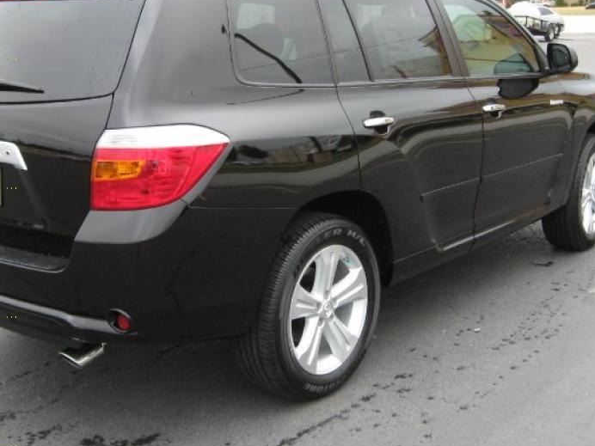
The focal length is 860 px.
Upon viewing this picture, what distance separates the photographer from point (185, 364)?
412 centimetres

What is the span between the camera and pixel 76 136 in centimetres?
303

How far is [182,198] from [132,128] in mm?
298

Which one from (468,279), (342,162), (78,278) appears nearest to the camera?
(78,278)

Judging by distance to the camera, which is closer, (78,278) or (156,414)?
(78,278)

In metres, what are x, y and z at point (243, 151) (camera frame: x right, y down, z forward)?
(-0.20, -0.26, 3.17)

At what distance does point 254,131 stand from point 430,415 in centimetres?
140

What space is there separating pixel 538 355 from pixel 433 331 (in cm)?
57

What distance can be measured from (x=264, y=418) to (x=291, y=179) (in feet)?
3.36

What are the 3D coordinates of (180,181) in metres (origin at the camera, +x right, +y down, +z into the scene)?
(-0.41, -0.14, 2.99)

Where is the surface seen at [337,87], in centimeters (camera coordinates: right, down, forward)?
(17, -59, 371)

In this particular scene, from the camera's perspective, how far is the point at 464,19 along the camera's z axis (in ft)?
15.4

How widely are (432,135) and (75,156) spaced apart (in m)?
1.81

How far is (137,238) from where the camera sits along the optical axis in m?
2.94

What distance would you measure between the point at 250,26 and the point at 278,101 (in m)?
0.34

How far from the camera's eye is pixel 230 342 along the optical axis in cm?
353

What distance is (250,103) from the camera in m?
3.29

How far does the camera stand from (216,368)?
4.09 m

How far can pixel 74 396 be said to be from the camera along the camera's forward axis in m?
3.79

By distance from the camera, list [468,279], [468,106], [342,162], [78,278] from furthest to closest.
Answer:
1. [468,279]
2. [468,106]
3. [342,162]
4. [78,278]

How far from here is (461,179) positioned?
14.3 feet

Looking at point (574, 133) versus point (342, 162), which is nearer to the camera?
point (342, 162)

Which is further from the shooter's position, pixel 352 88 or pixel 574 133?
pixel 574 133
